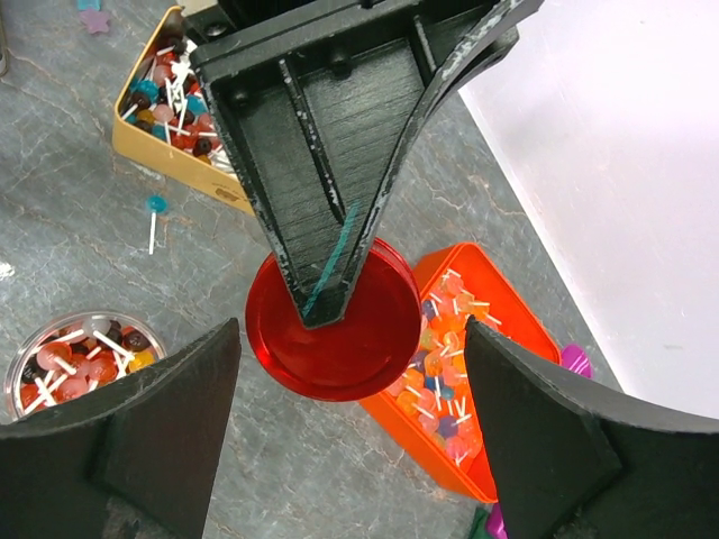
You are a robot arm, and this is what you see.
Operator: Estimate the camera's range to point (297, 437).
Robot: 36.7cm.
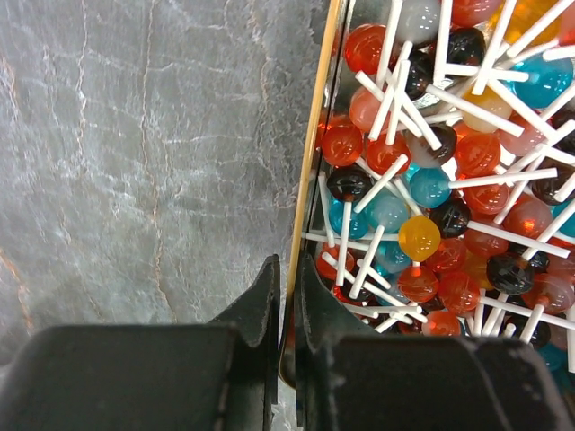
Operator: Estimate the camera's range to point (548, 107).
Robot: 10.4cm.
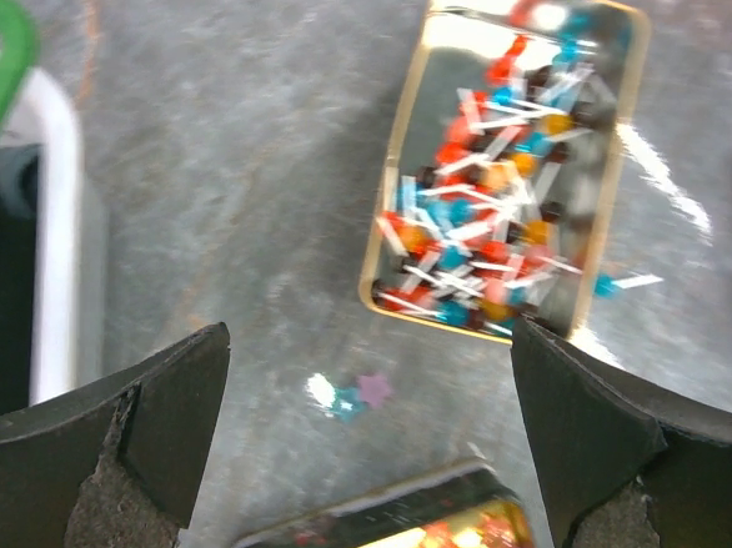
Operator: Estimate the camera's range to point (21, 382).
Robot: 21.4cm.
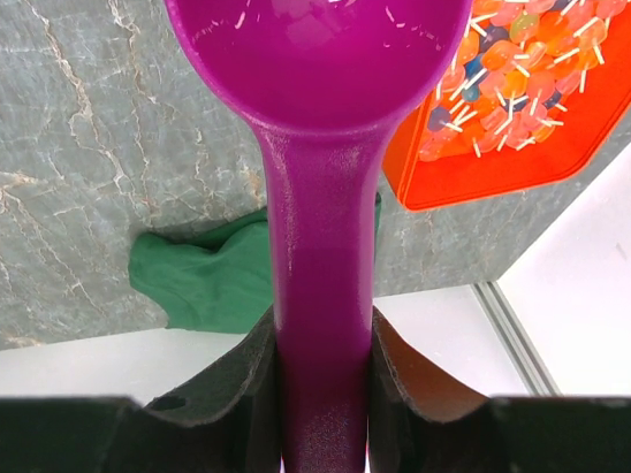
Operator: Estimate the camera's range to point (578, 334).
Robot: 59.4cm.
